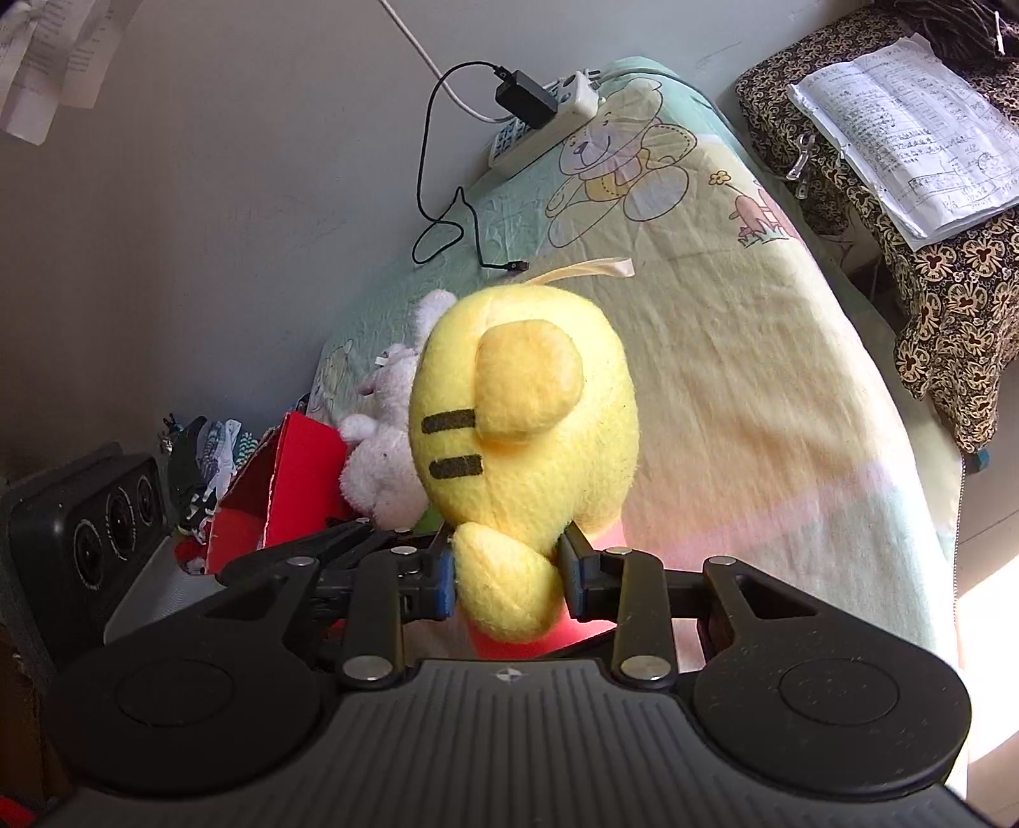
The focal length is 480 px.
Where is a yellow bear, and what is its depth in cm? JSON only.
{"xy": [525, 438], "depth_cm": 11.1}
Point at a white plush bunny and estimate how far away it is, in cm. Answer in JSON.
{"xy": [380, 484], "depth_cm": 31.5}
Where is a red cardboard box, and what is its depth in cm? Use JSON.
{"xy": [285, 495], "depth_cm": 37.3}
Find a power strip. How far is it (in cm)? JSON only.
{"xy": [518, 144], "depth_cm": 52.0}
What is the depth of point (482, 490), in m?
0.11
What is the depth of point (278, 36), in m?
0.42
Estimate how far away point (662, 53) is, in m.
0.48
